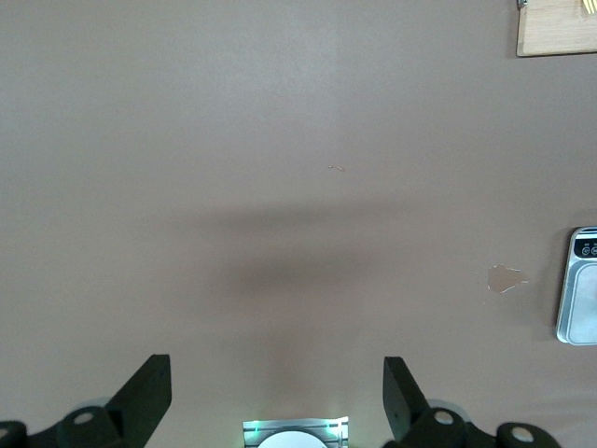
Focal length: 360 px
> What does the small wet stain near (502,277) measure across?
Somewhere near 56 mm.
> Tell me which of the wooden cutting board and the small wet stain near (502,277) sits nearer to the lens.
The wooden cutting board, I think.
